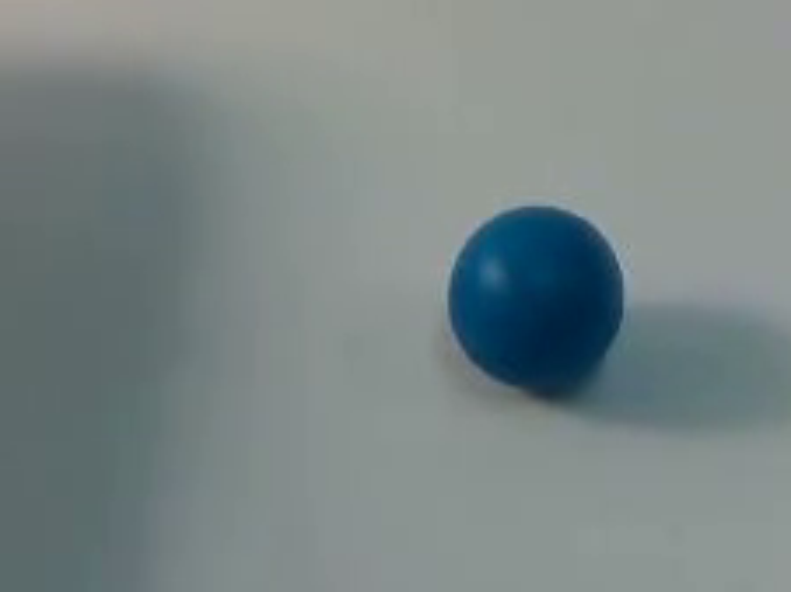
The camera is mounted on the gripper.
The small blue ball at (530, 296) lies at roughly 49.7 centimeters from the camera.
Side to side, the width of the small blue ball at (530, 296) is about 4.2 centimeters.
